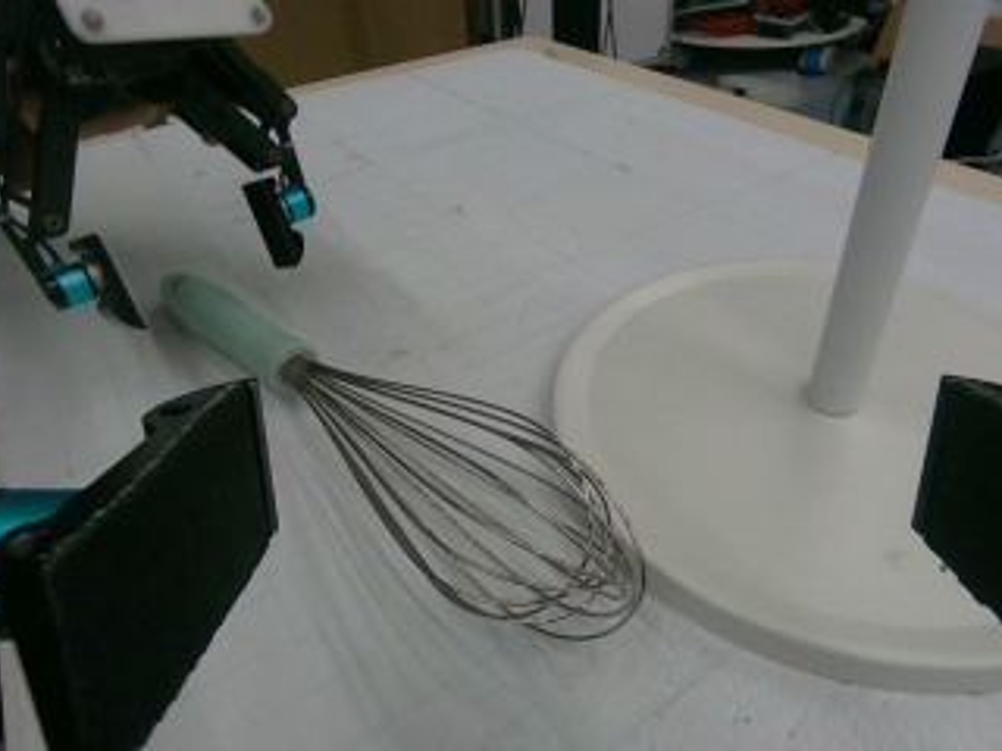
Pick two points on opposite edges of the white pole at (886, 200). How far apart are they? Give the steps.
Physical size ≈ 1.8 cm
Endpoints: (858, 192), (921, 211)
Apparent size = √((921 - 858)² + (211 - 192)²) = 66 px
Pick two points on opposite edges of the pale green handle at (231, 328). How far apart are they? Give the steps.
Physical size ≈ 2.4 cm
Endpoints: (217, 349), (249, 303)
Apparent size = √((249 - 217)² + (349 - 303)²) = 56 px
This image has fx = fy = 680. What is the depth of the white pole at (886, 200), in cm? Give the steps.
Depth = focal length · physical size / apparent size = 680 · 1.8 / 66 = 18.5 cm
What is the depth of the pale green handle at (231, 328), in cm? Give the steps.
Depth = focal length · physical size / apparent size = 680 · 2.4 / 56 = 29.1 cm
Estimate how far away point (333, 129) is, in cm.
54.6
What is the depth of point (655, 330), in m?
0.292
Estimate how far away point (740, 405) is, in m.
0.253
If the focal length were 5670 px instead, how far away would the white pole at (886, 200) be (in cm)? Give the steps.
Depth = focal length · physical size / apparent size = 5670 · 1.8 / 66 = 154.6 cm
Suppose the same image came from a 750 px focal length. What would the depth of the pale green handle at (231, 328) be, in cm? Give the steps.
Depth = focal length · physical size / apparent size = 750 · 2.4 / 56 = 32.1 cm
